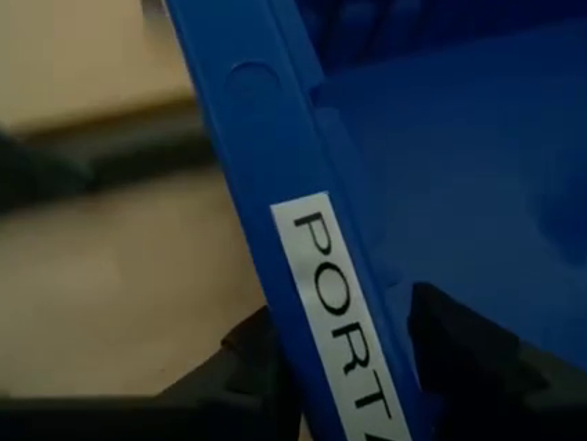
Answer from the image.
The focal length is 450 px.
Operator: what is distance of pixel (x=108, y=132) to the camera
I need it in cm.
Robot: 34.5 cm
Operator: Estimate depth: pixel (x=553, y=364). I need it in cm.
Robot: 6.4 cm
Operator: Distance to pixel (x=165, y=162) exceeds distance to pixel (x=14, y=301) by how much, in cm?
Robot: 4.5 cm
Operator: What distance separates pixel (x=146, y=86) from the camera, in cm?
Robot: 35.7 cm
Operator: What distance is pixel (x=51, y=139) from the camera at, in cm?
Robot: 34.0 cm
Operator: How far away does pixel (x=144, y=97) sit from the point where this was shot, in cm?
Robot: 35.4 cm
